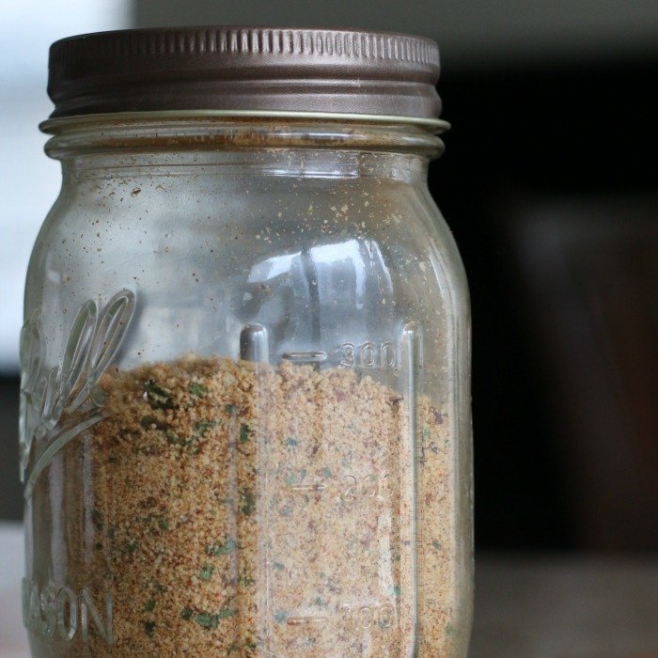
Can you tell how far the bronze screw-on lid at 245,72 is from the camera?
308 millimetres.

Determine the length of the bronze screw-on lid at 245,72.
70 millimetres.

